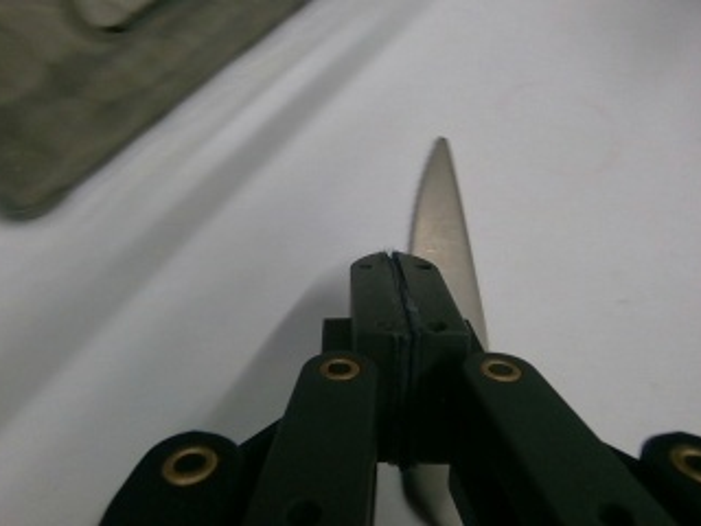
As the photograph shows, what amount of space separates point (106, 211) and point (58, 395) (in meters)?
0.04

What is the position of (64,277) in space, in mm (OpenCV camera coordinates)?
(-67, 3, 110)

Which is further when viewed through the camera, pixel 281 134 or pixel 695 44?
pixel 695 44

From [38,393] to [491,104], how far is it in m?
0.15

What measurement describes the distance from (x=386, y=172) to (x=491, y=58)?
2.54 inches

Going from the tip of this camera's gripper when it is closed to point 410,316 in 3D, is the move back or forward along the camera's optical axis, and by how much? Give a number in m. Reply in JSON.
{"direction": "back", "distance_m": 0.034}

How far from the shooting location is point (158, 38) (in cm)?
11.5

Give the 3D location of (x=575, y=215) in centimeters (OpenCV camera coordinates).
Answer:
(6.4, -1.4, 13.6)

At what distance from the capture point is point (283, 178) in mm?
129

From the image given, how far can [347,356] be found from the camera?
0.07m

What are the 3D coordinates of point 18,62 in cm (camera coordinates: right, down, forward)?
(-6.3, -3.8, 8.9)

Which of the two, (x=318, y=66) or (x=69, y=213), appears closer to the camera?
(x=69, y=213)

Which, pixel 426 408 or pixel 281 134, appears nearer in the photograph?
pixel 426 408

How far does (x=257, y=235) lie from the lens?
0.12 m

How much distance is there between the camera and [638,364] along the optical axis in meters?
0.12

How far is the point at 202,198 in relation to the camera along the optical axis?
12.4cm

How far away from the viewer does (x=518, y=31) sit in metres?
0.17

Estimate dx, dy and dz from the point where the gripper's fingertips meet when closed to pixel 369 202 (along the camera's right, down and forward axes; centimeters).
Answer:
(-0.4, -2.4, 1.6)

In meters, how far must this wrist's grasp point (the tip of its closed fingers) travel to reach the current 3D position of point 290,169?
0.05

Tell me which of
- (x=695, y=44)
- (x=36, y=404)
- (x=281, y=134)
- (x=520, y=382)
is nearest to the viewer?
(x=520, y=382)

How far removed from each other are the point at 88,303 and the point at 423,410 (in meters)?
0.08

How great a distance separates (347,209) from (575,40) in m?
0.12

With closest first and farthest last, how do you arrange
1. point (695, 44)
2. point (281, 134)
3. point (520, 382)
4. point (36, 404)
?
point (520, 382) → point (36, 404) → point (281, 134) → point (695, 44)

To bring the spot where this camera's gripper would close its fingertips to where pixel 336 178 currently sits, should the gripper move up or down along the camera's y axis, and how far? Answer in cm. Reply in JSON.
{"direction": "up", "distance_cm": 3.1}

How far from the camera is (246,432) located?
0.10 metres

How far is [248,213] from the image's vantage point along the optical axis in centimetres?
12.3
